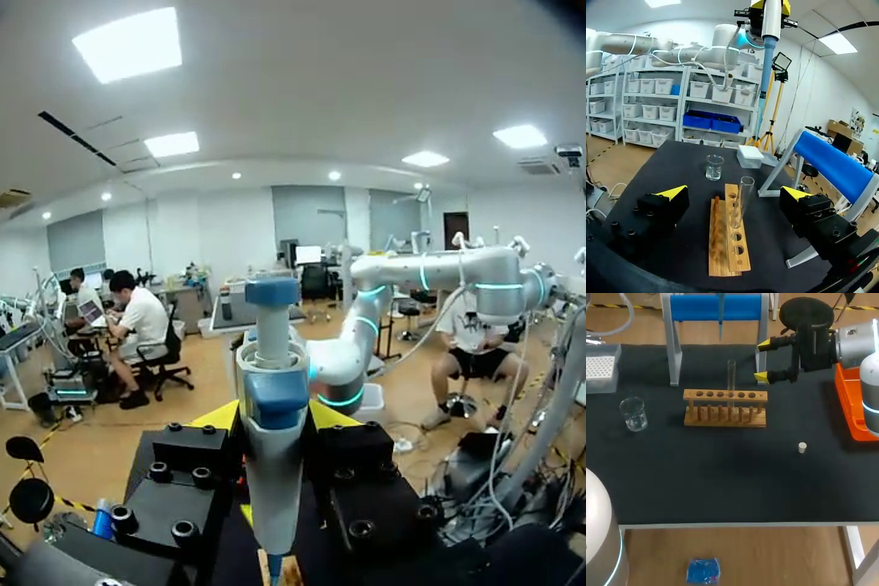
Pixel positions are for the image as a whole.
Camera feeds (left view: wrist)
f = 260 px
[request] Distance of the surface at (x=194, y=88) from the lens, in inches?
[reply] Roughly 57.5 inches.
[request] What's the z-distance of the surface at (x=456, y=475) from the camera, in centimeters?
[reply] It's 79.6 centimeters away.
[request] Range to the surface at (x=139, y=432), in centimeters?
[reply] 157.5 centimeters or so.
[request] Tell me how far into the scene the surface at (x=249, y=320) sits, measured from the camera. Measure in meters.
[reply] Its depth is about 1.915 meters.
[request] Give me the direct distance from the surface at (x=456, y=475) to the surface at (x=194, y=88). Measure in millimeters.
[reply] It comes to 2963 millimeters.
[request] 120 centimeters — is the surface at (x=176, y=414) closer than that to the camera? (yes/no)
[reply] No
